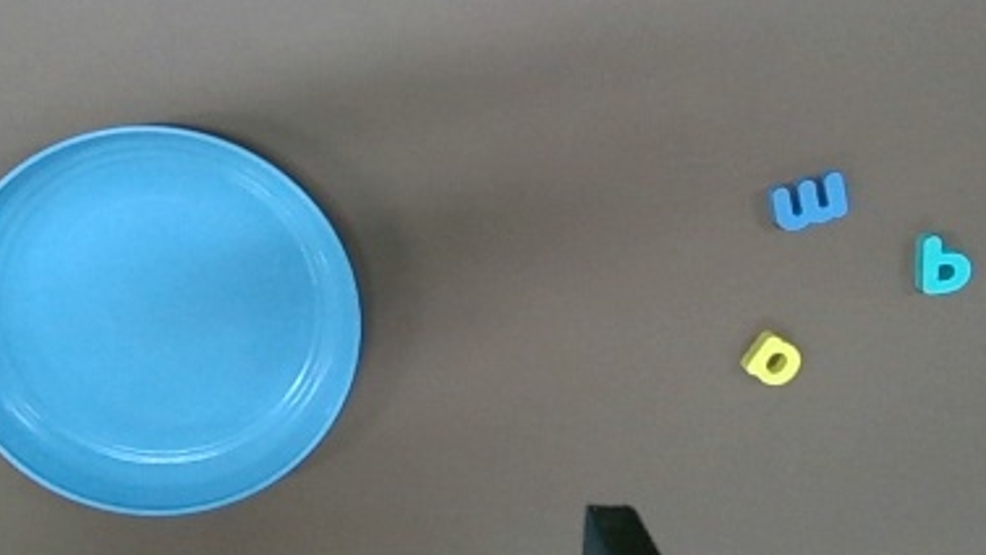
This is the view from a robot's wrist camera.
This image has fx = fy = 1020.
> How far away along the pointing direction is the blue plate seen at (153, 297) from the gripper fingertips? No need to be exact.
About 13 inches.
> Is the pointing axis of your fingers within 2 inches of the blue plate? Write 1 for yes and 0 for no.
0
